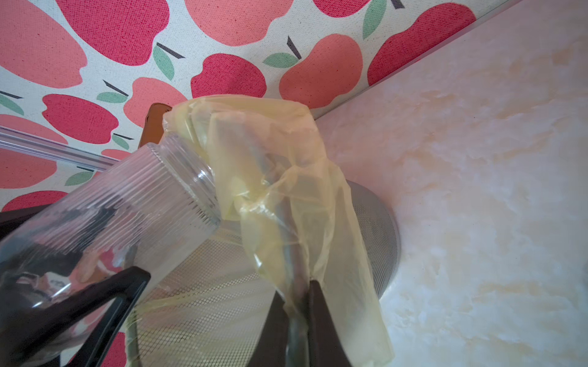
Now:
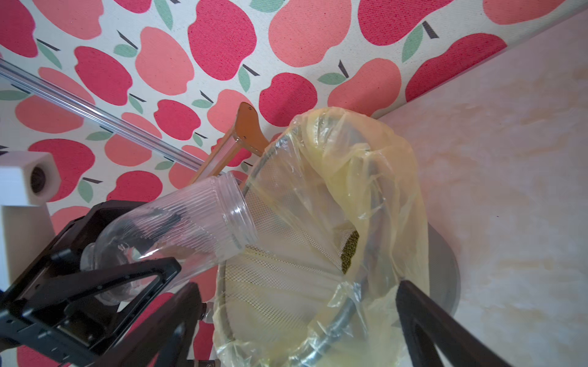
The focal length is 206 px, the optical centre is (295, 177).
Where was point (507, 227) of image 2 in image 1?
[488, 245]
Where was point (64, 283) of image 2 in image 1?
moved
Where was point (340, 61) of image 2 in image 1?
[288, 38]
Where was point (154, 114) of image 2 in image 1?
[44, 114]
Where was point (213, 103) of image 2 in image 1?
[128, 96]
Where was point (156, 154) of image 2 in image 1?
[65, 165]
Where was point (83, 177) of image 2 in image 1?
out of view
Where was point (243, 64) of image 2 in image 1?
[157, 43]
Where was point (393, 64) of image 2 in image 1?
[352, 41]
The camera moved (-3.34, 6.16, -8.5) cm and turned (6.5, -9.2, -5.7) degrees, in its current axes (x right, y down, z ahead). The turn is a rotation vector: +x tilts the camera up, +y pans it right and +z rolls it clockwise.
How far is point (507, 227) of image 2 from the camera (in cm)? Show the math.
In image 1: (488, 245)
Lens distortion: small
With the camera's turn undone = (488, 245) rotated by (-6.5, 9.2, 5.7) degrees = (565, 315)
Disparity in y = 315 - 227 = 88 px
Pixels from centre = 315 - 177 = 138 px
Depth = (focal length × move down - pixels from centre × move ahead) / disparity = (206 × 6.16 - 138 × (-8.5)) / 88 = (1268.96 - (-1173)) / 88 = 2441.96 / 88 = 27.7 cm
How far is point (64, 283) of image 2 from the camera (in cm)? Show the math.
In image 1: it moved, so can't triangulate
Depth ≈ 12.1 cm
